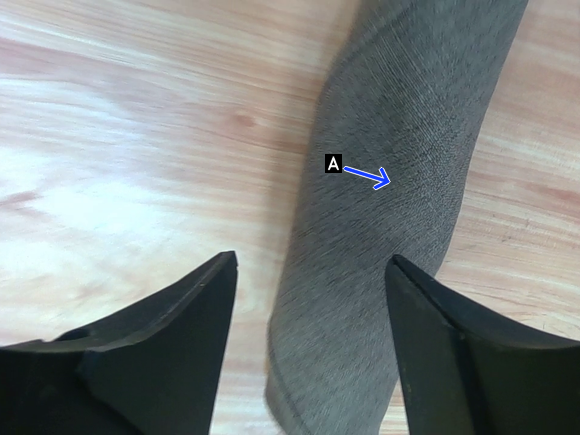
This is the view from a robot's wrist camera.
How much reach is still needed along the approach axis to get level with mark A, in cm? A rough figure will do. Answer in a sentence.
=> The fingertips would draw even with mark A after a forward move of 4 centimeters.
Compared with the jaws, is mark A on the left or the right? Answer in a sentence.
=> Relative to my fingers, mark A is on my right.
